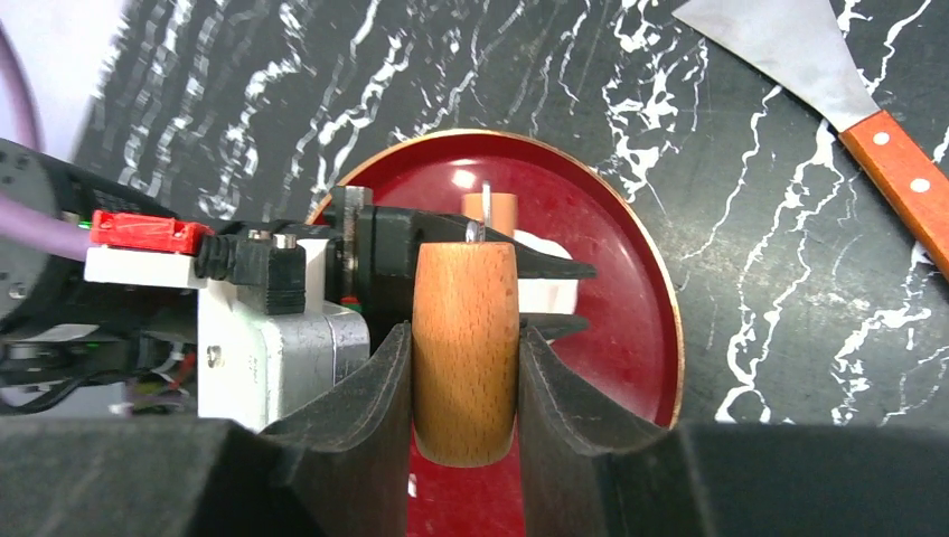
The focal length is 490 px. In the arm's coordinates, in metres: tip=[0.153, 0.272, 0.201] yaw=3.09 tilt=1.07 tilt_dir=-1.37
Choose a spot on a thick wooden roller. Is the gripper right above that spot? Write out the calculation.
Thick wooden roller: at (466, 324)
Spot straight below the gripper: (449, 330)
Offset right in the image ≈ 0.015 m
Offset up in the image ≈ 0.001 m
Image right, in the arm's axes = (cos(yaw), sin(yaw)) = (cos(3.09), sin(3.09)) = (-0.999, 0.052)
Image up, in the arm's axes = (-sin(yaw), cos(yaw)) = (-0.052, -0.999)
Move = offset right * image right + offset up * image up = 0.015 * (-0.999, 0.052) + 0.001 * (-0.052, -0.999) = (-0.015, 0.000) m
Goal = tip + move = (0.153, 0.272) + (-0.015, 0.000) = (0.138, 0.272) m
Distance to move = sqrt((-0.015)^2 + 0.000^2) = 0.015 m
Lined up (within 0.02 m)? 0.015 < 0.02, so yes
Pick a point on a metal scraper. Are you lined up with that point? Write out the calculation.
Metal scraper: at (779, 34)
Spot straight below the gripper: (449, 330)
Offset right in the image ≈ 0.130 m
Offset up in the image ≈ 0.180 m
Image right, in the arm's axes = (cos(yaw), sin(yaw)) = (cos(3.09), sin(3.09)) = (-0.999, 0.052)
Image up, in the arm's axes = (-sin(yaw), cos(yaw)) = (-0.052, -0.999)
Move = offset right * image right + offset up * image up = 0.130 * (-0.999, 0.052) + 0.180 * (-0.052, -0.999) = (-0.139, -0.173) m
Goal = tip + move = (0.153, 0.272) + (-0.139, -0.173) = (0.014, 0.099) m
Distance to move = sqrt((-0.139)^2 + (-0.173)^2) = 0.222 m
Lined up (within 0.02 m)? 0.222 >= 0.02, so no
